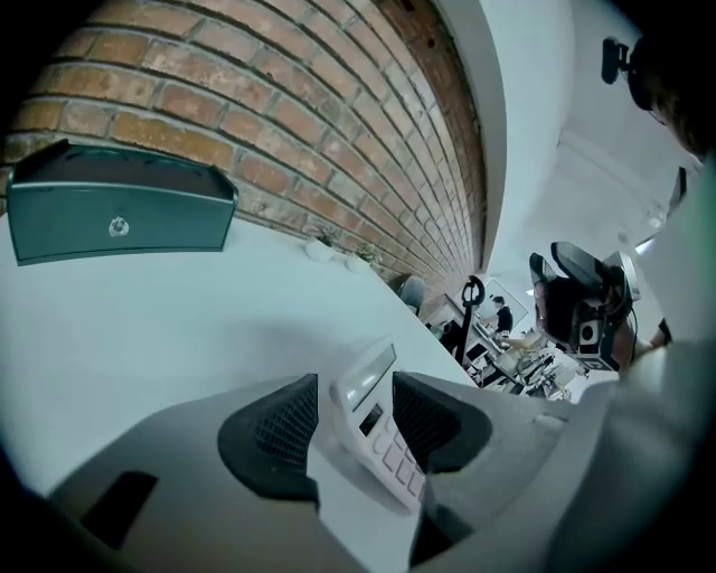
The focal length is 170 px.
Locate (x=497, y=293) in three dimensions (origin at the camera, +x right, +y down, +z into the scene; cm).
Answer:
(325.3, 14.2, 331.8)

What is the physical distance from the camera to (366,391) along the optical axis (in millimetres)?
124

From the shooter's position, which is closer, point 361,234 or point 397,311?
point 397,311

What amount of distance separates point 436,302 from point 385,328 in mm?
2126

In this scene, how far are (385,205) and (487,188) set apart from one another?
0.736 meters

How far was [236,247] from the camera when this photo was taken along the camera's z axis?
0.217 m

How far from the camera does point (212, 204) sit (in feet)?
0.453

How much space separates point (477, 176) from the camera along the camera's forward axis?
2.151 feet

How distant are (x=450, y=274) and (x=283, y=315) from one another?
1.739 metres

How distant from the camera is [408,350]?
297 millimetres

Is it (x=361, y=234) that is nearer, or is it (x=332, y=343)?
(x=332, y=343)

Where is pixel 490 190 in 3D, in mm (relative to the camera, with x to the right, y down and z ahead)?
(724, -532, 713)

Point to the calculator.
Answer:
(384, 438)

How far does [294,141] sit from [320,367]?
1.240ft

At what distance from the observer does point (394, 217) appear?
21.90 inches

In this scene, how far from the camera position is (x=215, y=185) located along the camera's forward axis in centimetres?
16.3

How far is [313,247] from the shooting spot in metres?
0.325

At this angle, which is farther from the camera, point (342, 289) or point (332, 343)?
point (342, 289)
